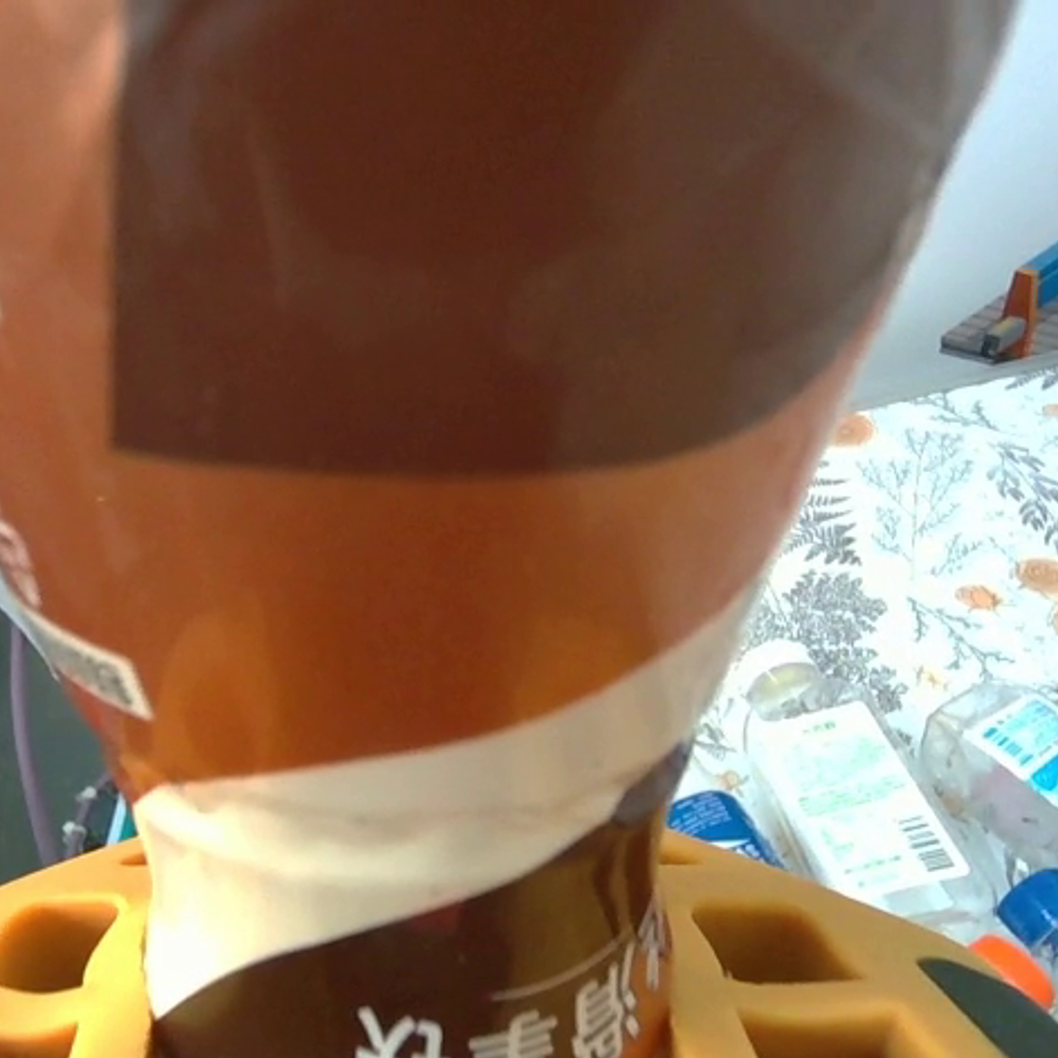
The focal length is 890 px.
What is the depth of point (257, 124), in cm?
3.8
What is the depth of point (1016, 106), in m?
0.588
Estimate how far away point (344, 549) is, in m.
0.046
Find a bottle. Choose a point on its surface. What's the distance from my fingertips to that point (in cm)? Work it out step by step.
Where the fingertips would meet: pixel (412, 859), depth ≈ 9.4 cm
Bottle: pixel (870, 836), depth ≈ 38.6 cm
Forward = object depth − fingertip depth = 38.6 − 9.4 = 29.2 cm
Right of the fingertips ≈ 20.3 cm
Down from the fingertips ≈ 9.8 cm
Distance = √(forward² + right² + down²) = √(29.2² + 20.3² + 9.8²) = 36.9 cm
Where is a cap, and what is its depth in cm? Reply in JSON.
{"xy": [1045, 899], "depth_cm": 34.9}
